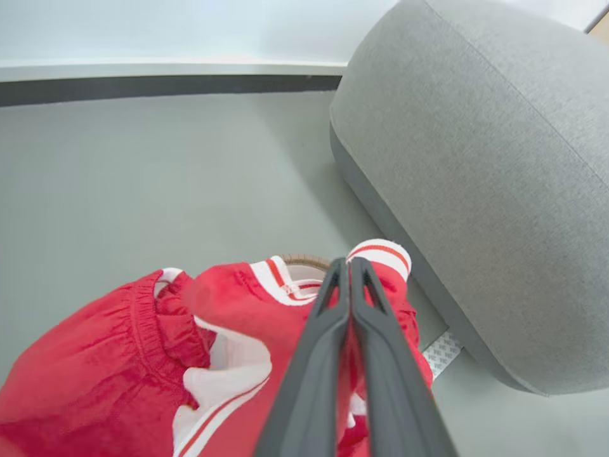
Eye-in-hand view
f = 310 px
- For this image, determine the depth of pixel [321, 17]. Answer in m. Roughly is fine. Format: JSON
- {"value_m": 0.62}
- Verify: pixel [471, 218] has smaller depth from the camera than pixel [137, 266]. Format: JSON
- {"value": true}
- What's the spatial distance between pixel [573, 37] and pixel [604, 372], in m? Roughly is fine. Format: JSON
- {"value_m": 0.39}
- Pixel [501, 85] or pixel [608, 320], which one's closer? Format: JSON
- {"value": "pixel [608, 320]"}
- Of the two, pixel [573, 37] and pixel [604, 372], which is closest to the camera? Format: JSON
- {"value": "pixel [604, 372]"}
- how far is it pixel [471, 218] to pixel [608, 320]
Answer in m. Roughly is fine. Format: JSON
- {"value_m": 0.17}
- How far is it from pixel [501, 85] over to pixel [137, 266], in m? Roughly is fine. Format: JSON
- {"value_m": 0.50}
